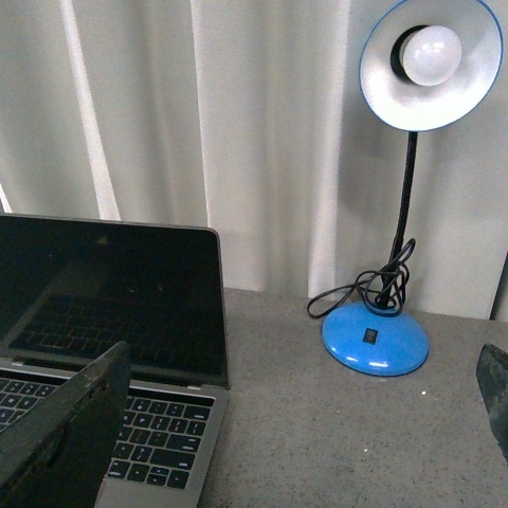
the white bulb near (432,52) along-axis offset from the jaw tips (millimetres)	321
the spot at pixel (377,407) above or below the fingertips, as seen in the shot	below
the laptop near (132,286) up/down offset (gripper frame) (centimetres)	15.7 down
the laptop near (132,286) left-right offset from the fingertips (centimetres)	13.4 left
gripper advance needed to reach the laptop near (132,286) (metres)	0.264
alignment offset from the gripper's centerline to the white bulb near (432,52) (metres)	0.136 right, 0.044 up
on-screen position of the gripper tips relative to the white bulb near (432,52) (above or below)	below
